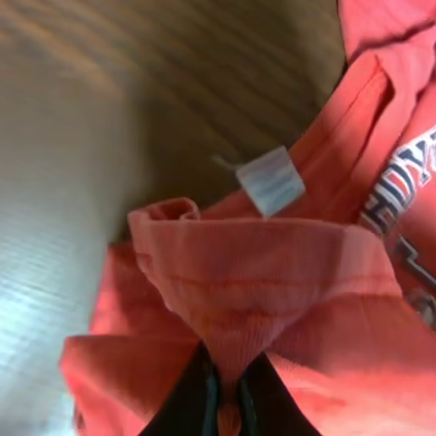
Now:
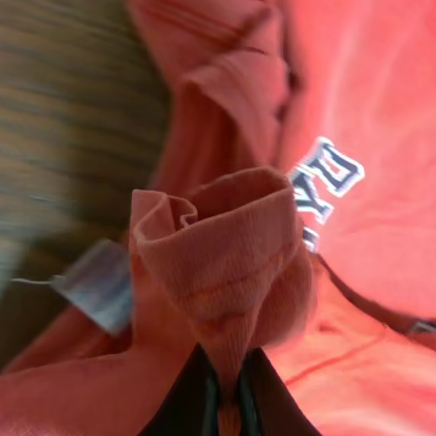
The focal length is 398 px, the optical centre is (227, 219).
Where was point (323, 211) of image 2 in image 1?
[424, 177]
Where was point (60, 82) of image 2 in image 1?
[282, 29]
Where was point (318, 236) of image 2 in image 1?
[415, 194]
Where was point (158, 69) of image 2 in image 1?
[345, 39]
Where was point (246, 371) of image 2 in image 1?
on the gripper
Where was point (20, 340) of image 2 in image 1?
[205, 202]
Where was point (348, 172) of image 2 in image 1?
out of view
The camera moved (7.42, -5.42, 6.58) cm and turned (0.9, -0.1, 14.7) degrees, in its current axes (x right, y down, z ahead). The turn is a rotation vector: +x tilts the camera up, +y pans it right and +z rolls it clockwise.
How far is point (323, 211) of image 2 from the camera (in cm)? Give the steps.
Same point in image 1: (424, 177)
Lens distortion: small
Without the rotation = (424, 177) rotated by (-0.9, 0.1, -14.7) degrees = (408, 135)
Parallax in x = 408 - 323 = 85 px
Pixels from centre = 408 - 227 = 181 px
Depth = (focal length × move right - pixels from centre × move ahead) / parallax = (398 × 7.42 - 181 × 6.58) / 85 = (2953.16 - 1190.98) / 85 = 1762.18 / 85 = 20.7 cm
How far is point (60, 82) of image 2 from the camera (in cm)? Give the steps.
Same point in image 1: (282, 29)
Lens distortion: small
Without the rotation = (282, 29) rotated by (-0.9, 0.1, -14.7) degrees = (233, 29)
Parallax in x = 233 - 60 = 173 px
Pixels from centre = 233 - 227 = 6 px
Depth = (focal length × move right - pixels from centre × move ahead) / parallax = (398 × 7.42 - 6 × 6.58) / 173 = (2953.16 - 39.48) / 173 = 2913.68 / 173 = 16.8 cm
